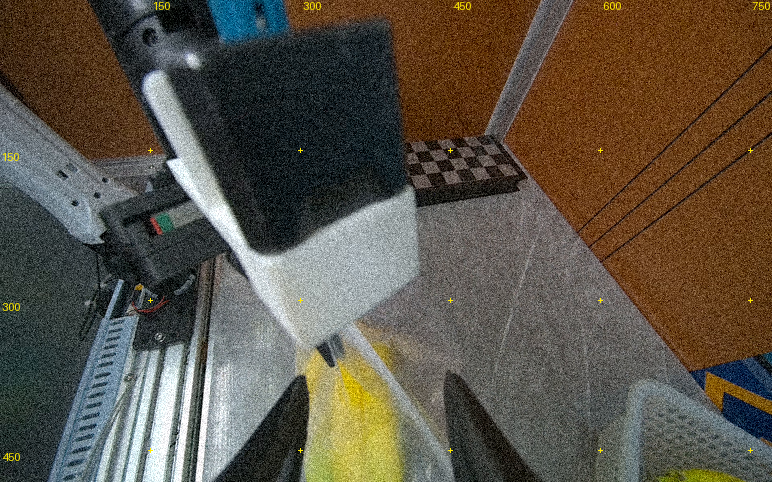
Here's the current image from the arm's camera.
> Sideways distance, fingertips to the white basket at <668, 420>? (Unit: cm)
33.7 to the right
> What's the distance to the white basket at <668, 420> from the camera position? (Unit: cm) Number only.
31.6
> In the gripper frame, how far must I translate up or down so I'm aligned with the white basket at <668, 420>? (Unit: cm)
23.4 down
